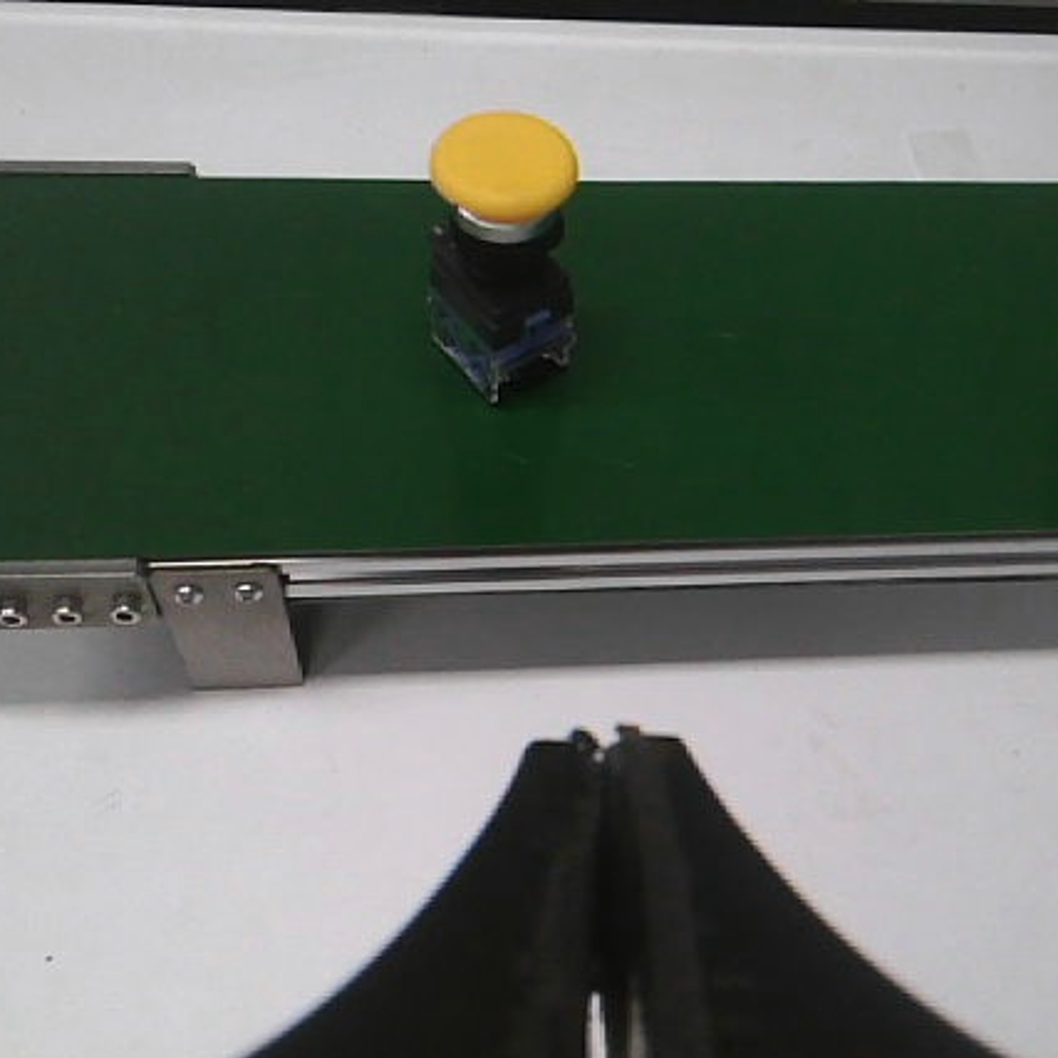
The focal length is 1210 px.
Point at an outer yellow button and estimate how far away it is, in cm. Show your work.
Location: (504, 167)
Endpoints: (432, 167), (576, 167)
Apparent span = 576 - 432 = 144 px
Physical span ≈ 3.6 cm
Depth = focal length * physical span / apparent span = 1210 * 3.6 / 144 = 30.2 cm
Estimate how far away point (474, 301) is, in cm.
33.2
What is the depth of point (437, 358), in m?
0.368
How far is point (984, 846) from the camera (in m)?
0.373
